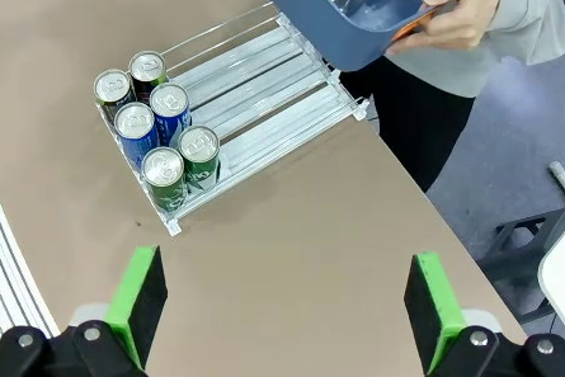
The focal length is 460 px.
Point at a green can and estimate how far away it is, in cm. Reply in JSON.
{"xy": [198, 144], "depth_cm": 56.5}
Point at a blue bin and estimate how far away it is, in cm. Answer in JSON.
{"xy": [353, 38], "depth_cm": 47.2}
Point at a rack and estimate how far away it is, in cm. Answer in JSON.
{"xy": [260, 86], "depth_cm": 76.8}
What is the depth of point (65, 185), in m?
0.66
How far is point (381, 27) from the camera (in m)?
0.56
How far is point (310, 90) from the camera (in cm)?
77.8
